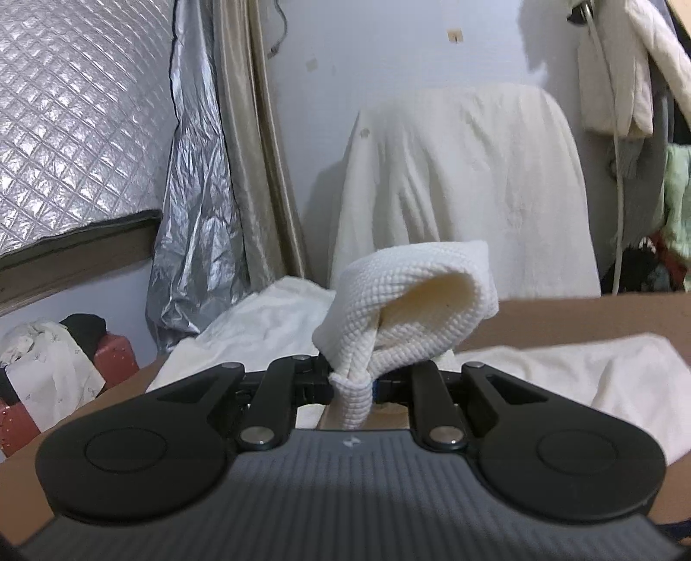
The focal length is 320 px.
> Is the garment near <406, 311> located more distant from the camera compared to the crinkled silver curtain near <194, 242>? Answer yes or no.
no
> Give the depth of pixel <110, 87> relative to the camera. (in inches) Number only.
23.4
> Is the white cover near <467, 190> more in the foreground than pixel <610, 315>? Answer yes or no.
no
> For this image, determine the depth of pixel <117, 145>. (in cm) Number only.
63.1
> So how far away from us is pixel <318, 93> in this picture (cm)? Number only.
122.4
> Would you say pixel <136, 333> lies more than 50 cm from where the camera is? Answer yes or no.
yes
